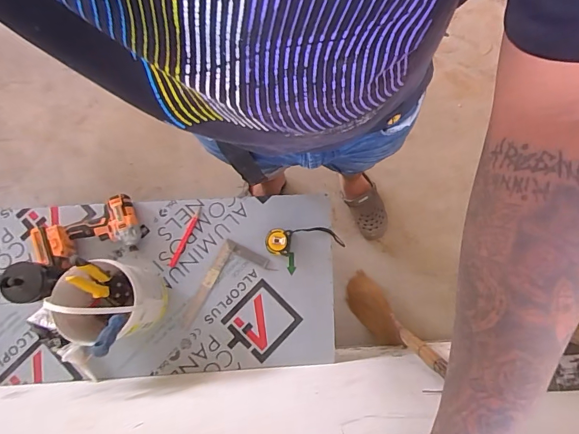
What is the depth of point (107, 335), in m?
0.798
